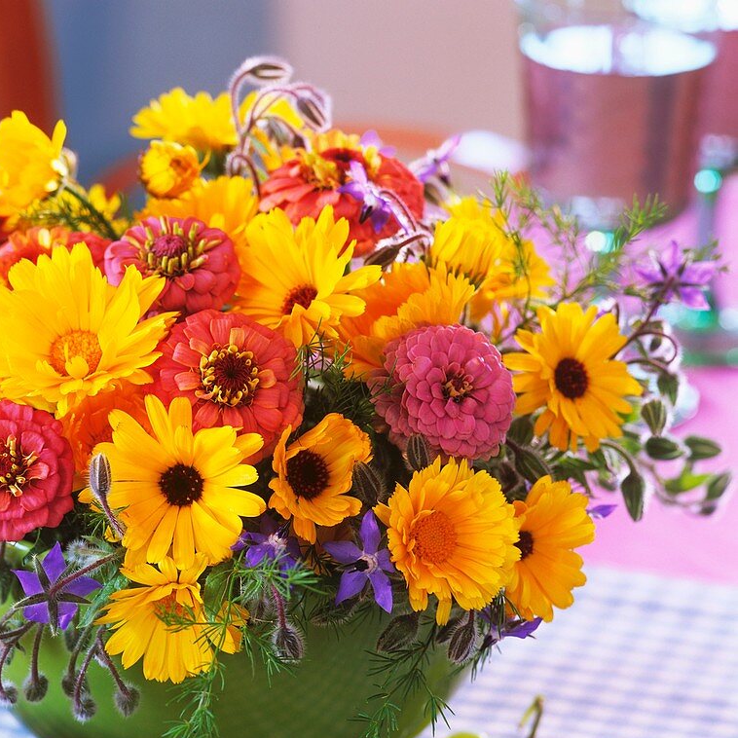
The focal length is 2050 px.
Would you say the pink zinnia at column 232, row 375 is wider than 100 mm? nope
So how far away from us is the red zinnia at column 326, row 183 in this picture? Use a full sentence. The image puts the red zinnia at column 326, row 183 at a depth of 834 mm.
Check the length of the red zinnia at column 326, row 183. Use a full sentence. The estimate for the length of the red zinnia at column 326, row 183 is 66 mm.
